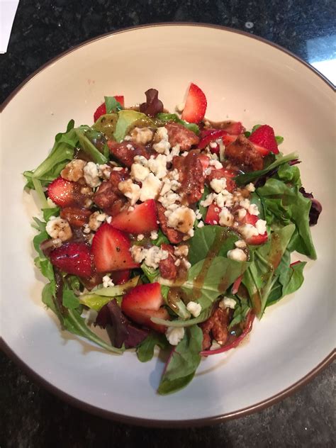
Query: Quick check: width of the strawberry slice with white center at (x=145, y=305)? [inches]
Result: 1.0 inches.
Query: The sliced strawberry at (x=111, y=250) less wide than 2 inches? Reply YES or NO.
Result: YES.
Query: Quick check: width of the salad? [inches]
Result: 7.0 inches.
